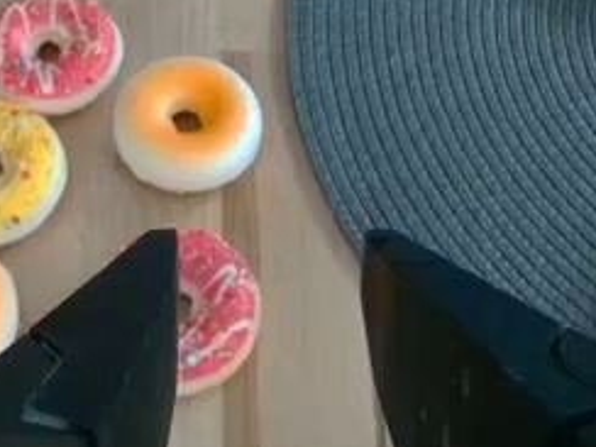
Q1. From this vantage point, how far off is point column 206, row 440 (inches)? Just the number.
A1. 9.1

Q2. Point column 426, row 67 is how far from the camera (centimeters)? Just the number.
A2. 29.2

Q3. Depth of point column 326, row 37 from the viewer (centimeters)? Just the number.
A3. 29.1

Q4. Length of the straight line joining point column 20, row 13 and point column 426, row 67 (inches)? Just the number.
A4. 5.7

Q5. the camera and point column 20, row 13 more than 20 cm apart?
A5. Yes.

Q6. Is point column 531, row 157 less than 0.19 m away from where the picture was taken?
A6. No.

